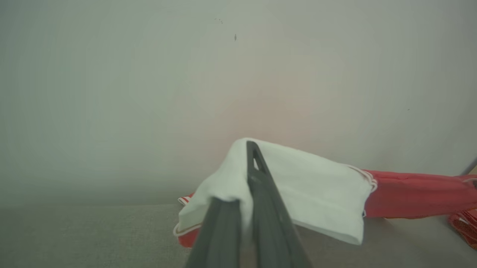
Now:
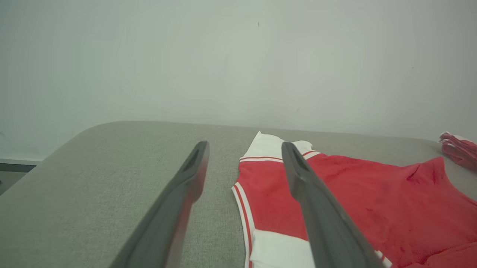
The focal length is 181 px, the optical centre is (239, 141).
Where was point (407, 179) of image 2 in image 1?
out of view
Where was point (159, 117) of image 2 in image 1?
[47, 164]
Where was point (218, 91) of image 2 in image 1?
[157, 132]
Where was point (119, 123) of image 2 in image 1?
out of view
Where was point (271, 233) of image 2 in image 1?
out of view
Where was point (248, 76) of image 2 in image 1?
[208, 115]
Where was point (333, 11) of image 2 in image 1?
[336, 44]
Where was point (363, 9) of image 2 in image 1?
[368, 49]
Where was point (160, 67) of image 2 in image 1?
[46, 83]
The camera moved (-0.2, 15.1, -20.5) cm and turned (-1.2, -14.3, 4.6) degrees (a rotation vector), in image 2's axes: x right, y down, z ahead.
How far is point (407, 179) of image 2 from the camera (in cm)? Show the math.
In image 1: out of view, so can't triangulate
Depth by eye ≈ 31.8 cm
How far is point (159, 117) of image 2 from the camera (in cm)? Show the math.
In image 1: (47, 164)
Lens distortion: too large to triangulate
Depth by eye ≈ 62.9 cm
